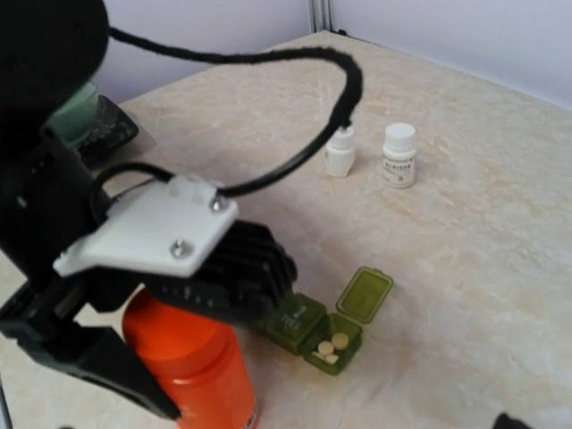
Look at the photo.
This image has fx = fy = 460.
Input: With axes x right, y up, z backward, give the vector in m that goes from the camera to the orange bottle.
Output: (-0.042, -0.062, -0.200)
Input: I need the 3D location of the small white vial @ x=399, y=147 in the camera's coordinate frame (x right, y up, z backward). What is it in m?
Output: (0.113, 0.064, -0.424)
